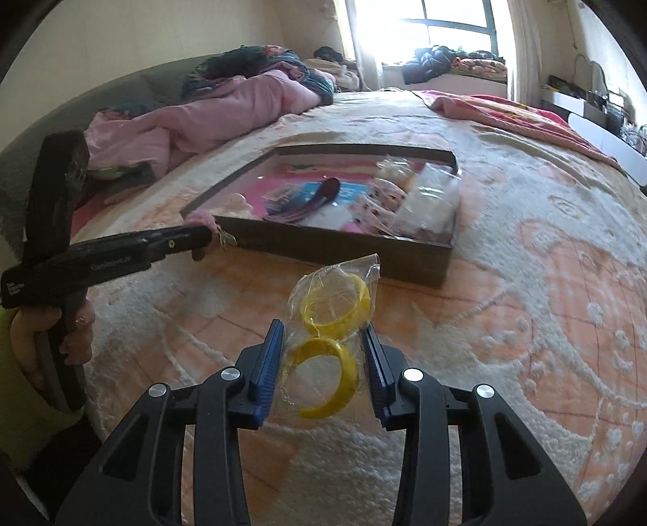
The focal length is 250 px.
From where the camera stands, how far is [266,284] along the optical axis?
20.4cm

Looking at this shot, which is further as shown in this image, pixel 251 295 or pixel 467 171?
pixel 467 171

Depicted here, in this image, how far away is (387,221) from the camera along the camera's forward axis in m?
0.189

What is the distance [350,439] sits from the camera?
10.1 centimetres

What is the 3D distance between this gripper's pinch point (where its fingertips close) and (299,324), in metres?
0.019

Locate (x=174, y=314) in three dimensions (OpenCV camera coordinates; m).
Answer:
(-0.130, 0.043, 0.190)

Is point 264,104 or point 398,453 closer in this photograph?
point 398,453

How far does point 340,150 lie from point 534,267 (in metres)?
0.318

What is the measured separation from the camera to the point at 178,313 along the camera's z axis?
191mm

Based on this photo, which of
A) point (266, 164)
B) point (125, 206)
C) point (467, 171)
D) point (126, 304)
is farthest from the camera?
point (125, 206)

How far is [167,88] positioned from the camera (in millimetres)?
984

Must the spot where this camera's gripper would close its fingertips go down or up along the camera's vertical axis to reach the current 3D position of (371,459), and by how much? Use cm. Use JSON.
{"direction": "down", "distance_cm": 5.7}

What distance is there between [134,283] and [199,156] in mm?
584

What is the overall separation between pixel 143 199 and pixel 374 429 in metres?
0.673

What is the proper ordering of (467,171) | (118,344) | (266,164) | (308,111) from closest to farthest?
(118,344) < (467,171) < (266,164) < (308,111)

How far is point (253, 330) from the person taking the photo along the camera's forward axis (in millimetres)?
167

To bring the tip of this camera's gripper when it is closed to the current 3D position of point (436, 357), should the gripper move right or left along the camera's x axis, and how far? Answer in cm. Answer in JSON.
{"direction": "right", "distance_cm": 6.8}

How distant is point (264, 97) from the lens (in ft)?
2.418

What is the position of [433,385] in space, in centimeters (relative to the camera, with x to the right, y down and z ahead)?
(3.6, 3.8, 6.6)

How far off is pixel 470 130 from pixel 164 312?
68.3cm

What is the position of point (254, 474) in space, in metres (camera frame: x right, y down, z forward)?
(-0.036, 0.112, 0.094)

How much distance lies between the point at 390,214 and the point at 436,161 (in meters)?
0.182

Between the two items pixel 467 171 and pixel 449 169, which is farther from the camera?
pixel 467 171

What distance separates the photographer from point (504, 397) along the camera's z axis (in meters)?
0.096

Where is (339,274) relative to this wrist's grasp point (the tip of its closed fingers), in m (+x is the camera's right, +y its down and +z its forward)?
(0.009, -0.032, 0.002)

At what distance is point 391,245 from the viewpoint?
165 millimetres

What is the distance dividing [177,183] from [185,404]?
0.599 m
